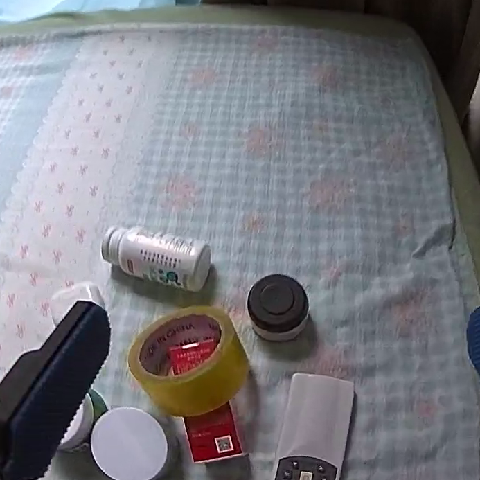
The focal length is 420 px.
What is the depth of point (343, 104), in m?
0.57
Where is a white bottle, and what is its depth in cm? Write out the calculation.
Location: (163, 258)
Edge pixels: (149, 280), (161, 233)
Span in pixels = sqrt((161 - 149)^2 + (280 - 233)^2) = 49 px
Real span ≈ 4.7 cm
Depth = focal length * real span / span in pixels = 420 * 4.7 / 49 = 40.3 cm
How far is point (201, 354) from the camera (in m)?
0.33
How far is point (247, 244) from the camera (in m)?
0.44
